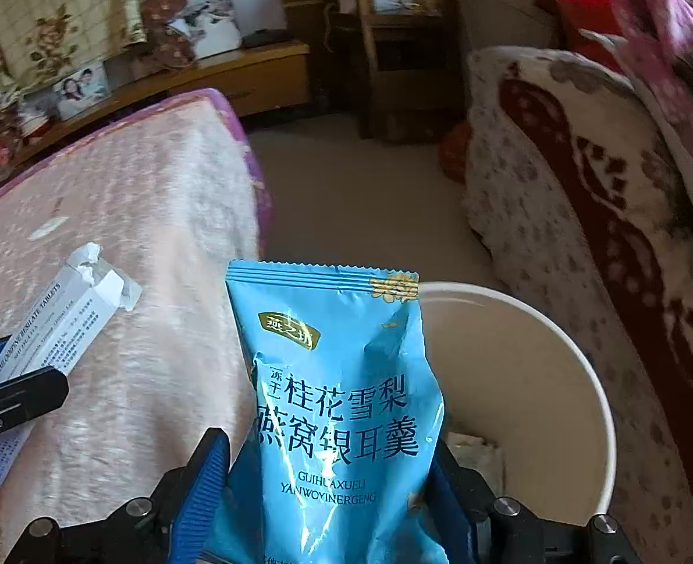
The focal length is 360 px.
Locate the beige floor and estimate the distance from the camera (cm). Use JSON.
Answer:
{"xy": [370, 187], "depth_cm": 110.3}

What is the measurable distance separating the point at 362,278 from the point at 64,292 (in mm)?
126

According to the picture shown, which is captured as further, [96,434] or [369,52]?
[369,52]

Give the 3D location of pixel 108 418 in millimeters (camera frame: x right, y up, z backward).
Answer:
(-126, -68, -149)

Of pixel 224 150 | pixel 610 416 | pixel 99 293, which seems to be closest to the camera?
pixel 99 293

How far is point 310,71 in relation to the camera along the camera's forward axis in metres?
1.27

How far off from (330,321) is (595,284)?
45.6 centimetres

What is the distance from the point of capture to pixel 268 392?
3.89 inches

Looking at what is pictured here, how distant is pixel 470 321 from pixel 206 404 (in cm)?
23.4

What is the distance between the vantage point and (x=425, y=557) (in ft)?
0.25

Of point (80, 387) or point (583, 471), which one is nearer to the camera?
point (80, 387)

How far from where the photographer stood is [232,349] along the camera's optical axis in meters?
0.31

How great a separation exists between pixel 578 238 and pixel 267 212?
1.933ft

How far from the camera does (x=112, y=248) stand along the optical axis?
0.841 ft

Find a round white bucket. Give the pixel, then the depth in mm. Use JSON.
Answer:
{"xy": [583, 397], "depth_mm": 238}

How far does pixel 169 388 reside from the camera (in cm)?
17.8

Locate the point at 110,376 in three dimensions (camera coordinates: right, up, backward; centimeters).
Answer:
(-13.5, -4.9, -16.8)

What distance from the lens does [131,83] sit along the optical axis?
1226mm

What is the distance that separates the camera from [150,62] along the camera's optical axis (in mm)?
1214
